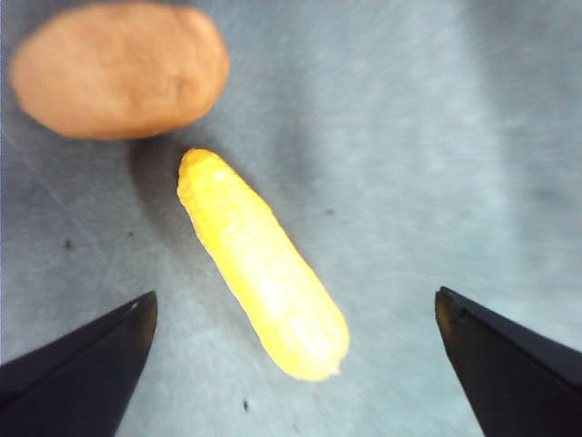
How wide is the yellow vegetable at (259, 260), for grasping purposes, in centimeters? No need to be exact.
4 cm
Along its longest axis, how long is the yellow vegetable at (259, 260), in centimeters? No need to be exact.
14 cm
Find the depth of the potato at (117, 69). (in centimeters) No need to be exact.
17 cm
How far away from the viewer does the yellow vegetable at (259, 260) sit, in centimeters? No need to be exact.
20 cm
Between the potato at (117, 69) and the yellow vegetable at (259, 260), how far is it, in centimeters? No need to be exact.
10 cm
